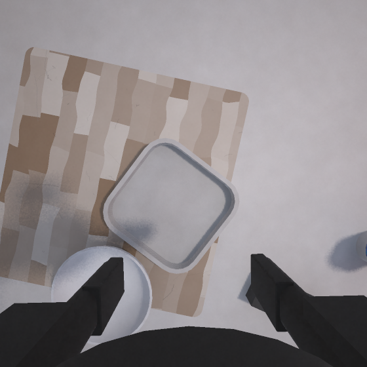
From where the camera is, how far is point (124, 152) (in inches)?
10.75

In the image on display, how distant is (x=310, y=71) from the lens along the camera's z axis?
0.270 metres

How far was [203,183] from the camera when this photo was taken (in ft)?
0.891

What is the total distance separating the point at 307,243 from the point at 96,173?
0.328m

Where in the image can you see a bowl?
(132, 297)

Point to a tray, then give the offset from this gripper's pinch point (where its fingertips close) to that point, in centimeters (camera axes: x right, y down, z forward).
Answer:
(171,206), offset (-2.0, -2.3, 15.7)

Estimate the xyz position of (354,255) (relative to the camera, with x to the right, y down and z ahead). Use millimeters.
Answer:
(254, 107, 279)

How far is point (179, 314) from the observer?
0.924ft

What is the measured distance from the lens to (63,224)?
0.277 metres

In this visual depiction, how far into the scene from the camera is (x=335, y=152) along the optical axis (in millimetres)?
274

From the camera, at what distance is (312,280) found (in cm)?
28.1

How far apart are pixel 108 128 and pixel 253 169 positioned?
21.9cm

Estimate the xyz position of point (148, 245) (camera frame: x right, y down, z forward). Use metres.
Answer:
(-0.051, 0.092, 0.275)

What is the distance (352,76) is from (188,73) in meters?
0.237

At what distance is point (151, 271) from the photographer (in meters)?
0.279

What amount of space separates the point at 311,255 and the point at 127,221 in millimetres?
278
